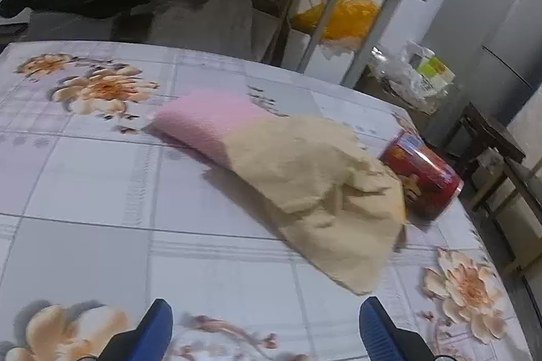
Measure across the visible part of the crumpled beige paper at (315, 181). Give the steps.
Actual size ≈ 16.3 cm
Edges: (257, 121), (388, 256)
Apparent size = √((388 - 257)² + (256 - 121)²) = 188 px
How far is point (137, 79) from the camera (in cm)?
33.2
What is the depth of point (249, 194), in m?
0.26
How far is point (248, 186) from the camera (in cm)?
26.5
